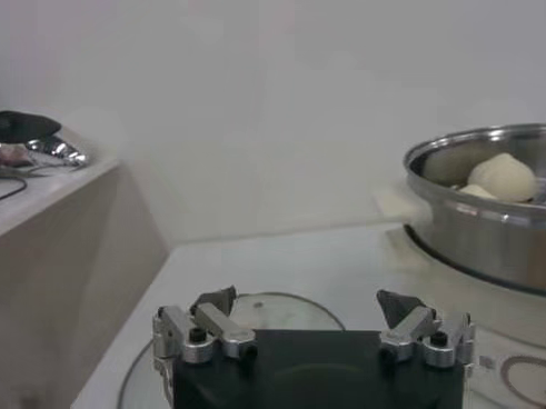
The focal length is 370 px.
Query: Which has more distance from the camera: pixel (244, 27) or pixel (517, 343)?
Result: pixel (244, 27)
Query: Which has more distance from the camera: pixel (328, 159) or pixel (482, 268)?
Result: pixel (328, 159)
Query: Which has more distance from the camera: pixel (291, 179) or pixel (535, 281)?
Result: pixel (291, 179)
